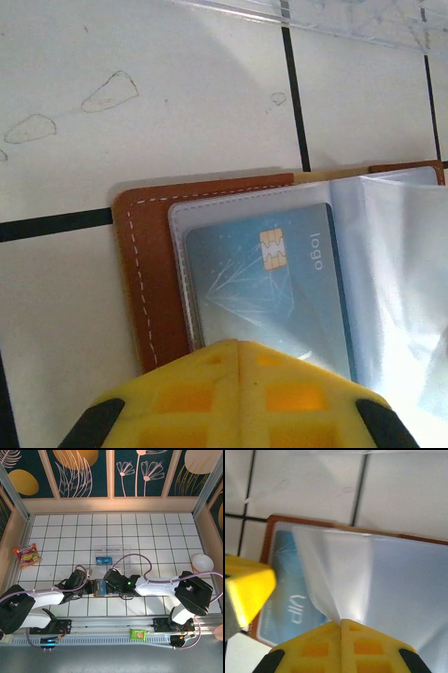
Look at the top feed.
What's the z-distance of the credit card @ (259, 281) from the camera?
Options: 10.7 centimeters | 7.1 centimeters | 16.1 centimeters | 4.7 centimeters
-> 10.7 centimeters
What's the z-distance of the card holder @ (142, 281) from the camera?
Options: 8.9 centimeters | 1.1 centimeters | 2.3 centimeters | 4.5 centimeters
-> 8.9 centimeters
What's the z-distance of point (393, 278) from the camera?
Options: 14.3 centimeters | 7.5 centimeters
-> 14.3 centimeters
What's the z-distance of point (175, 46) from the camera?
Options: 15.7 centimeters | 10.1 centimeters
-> 10.1 centimeters
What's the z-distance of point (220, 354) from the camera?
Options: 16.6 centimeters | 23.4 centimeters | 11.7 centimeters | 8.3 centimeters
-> 8.3 centimeters
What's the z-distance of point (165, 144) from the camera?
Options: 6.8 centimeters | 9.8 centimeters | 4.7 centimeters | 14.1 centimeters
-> 9.8 centimeters
